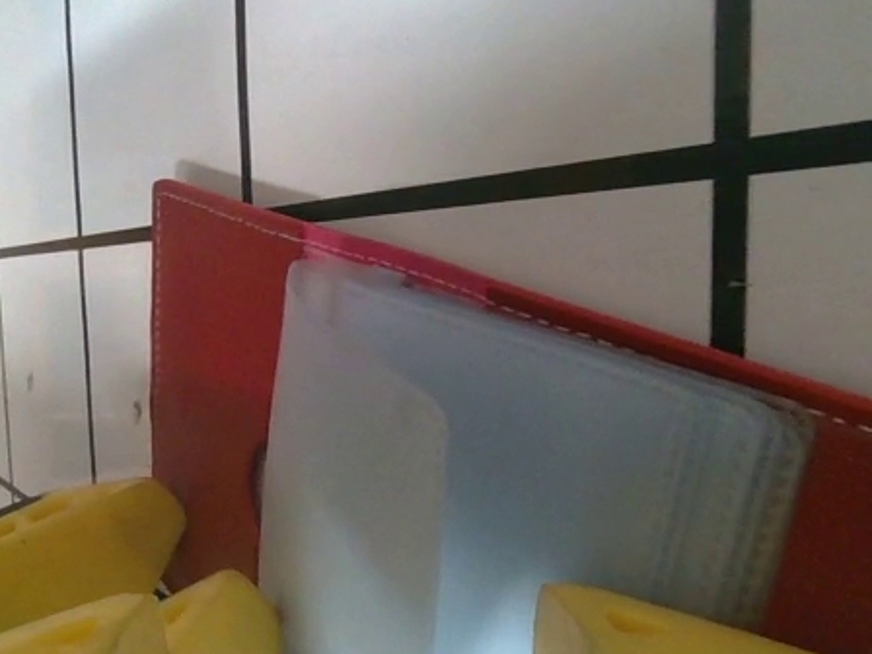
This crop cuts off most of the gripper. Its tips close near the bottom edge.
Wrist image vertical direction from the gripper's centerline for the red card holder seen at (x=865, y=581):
up
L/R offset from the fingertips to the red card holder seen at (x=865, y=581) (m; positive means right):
0.050
